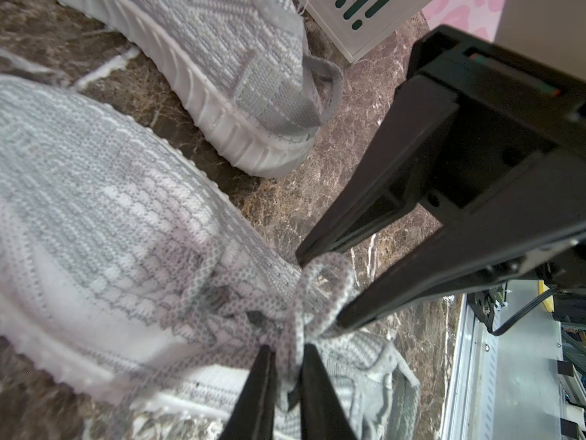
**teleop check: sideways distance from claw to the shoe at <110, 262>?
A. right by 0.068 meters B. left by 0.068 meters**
B

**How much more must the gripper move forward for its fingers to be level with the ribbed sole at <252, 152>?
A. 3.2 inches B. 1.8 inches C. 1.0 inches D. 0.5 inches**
A

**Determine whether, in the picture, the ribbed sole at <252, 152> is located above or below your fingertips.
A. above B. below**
A

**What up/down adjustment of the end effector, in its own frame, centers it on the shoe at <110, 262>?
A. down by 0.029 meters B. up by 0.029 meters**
B

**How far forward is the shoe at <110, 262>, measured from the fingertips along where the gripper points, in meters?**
0.016 meters

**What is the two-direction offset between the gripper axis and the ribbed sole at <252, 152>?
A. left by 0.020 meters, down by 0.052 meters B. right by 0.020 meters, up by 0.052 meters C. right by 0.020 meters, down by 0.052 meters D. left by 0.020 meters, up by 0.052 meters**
D

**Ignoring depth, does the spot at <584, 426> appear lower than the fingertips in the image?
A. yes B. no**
A

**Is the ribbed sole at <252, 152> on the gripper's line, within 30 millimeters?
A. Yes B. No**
B

